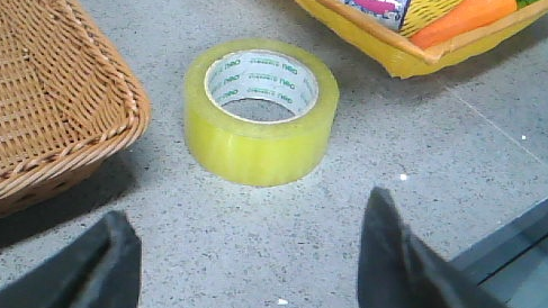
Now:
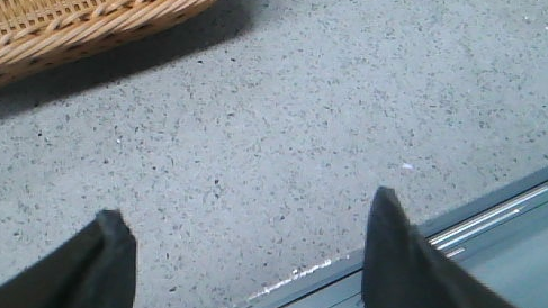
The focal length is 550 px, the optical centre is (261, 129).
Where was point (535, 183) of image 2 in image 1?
hidden
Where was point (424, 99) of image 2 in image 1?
[293, 237]
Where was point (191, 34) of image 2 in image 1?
[75, 200]
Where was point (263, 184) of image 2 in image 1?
out of view
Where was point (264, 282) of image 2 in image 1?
out of view
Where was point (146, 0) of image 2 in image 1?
[23, 170]
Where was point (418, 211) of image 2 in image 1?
out of view
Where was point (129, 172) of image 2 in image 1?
out of view
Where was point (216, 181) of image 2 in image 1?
out of view
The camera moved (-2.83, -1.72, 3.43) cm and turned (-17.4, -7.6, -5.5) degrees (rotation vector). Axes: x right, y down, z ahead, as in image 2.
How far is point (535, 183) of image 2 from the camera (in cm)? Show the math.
Match in image 1: hidden, so can't triangulate
Depth ≈ 31.4 cm
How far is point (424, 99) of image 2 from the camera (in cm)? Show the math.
Match in image 1: (293, 237)
Lens distortion: small
Corrected for the turn = (293, 237) rotated by (17.4, 7.6, 5.5) degrees = (364, 75)
Parallax in x = 364 - 424 = -60 px
Pixels from centre = 364 - 261 = 103 px
Depth = (focal length × move right - pixels from centre × move ahead) / parallax = (550 × (-2.83) - 103 × 3.43) / (-60) = (-1556.5 - 353.29) / (-60) = -1909.79 / (-60) = 31.8 cm
